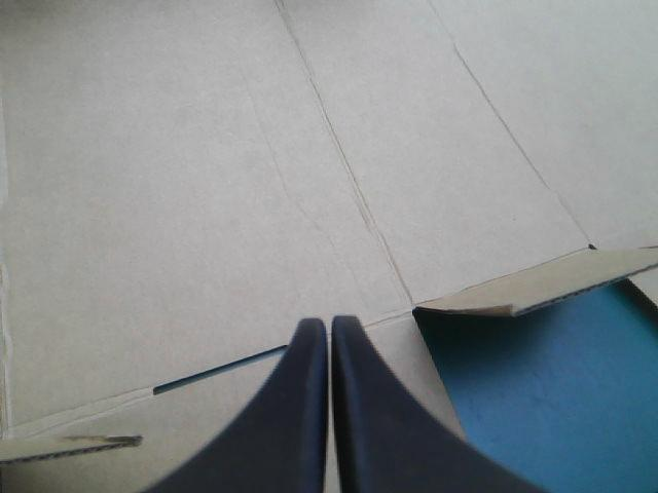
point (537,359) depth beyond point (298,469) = 0.18 m.
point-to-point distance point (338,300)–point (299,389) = 0.16 m.
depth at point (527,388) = 0.23 m.
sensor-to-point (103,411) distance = 0.22 m.
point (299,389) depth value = 0.08 m.
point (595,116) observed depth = 0.31 m.
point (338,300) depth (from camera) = 0.25 m.
